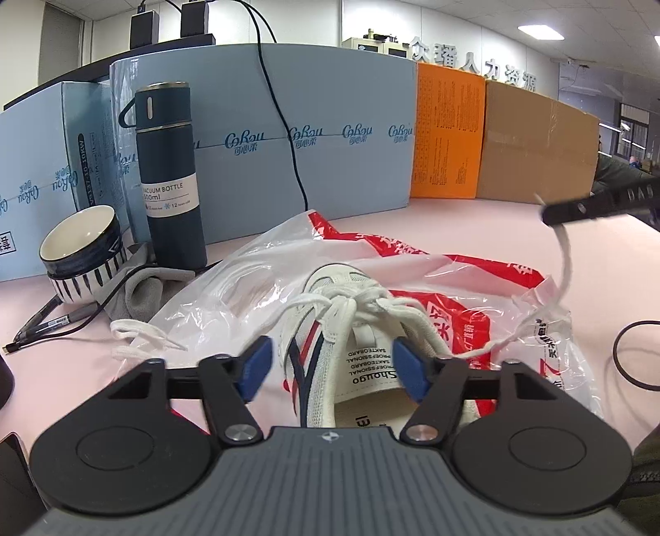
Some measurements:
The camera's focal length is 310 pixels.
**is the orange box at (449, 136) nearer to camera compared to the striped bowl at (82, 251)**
no

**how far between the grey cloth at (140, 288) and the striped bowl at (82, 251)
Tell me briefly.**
Estimated: 0.093 m.

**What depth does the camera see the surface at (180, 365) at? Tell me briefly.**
It's 0.204 m away.

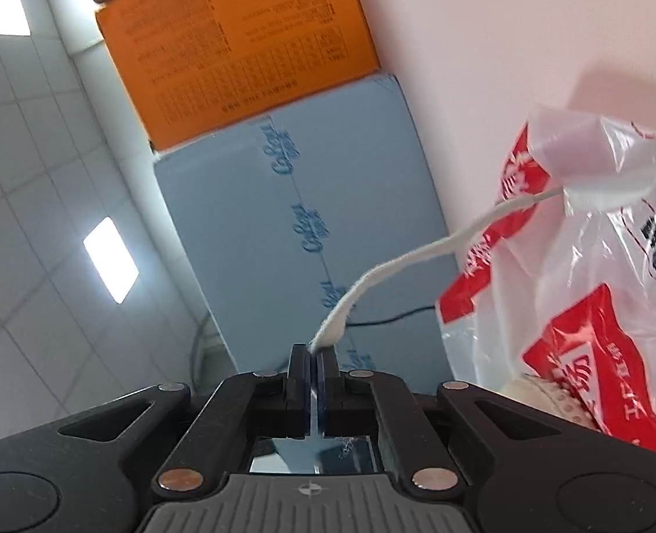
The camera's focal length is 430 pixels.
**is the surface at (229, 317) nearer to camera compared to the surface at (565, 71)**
no

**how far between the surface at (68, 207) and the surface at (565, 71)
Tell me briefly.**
Estimated: 3.398 m.

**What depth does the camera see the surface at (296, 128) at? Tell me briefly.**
It's 0.427 m away.

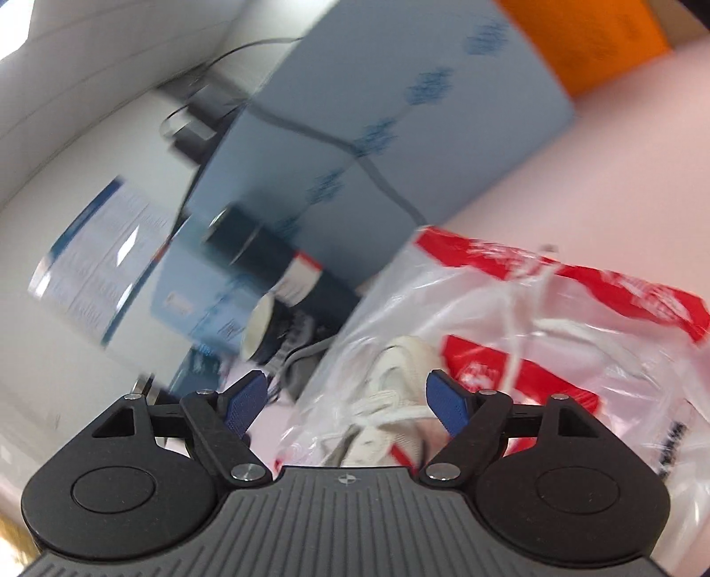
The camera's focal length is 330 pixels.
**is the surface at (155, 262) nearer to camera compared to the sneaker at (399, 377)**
no

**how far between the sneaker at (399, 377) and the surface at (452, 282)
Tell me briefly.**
Estimated: 0.111 m.

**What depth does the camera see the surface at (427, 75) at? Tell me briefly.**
It's 0.285 m away.

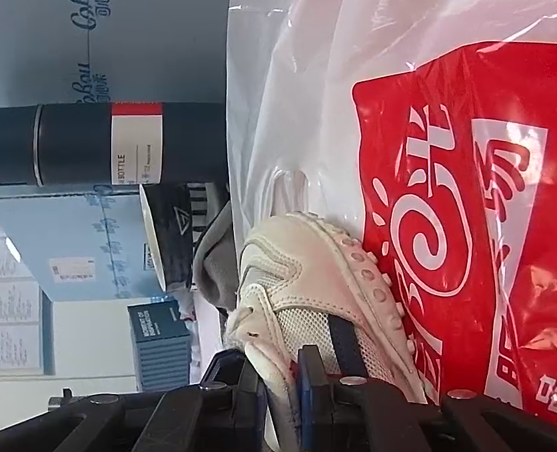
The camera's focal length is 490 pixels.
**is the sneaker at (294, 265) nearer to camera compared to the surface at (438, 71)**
no

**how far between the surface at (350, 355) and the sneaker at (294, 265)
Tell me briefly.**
Estimated: 0.046 m.

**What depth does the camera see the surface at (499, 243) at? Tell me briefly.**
It's 0.123 m away.

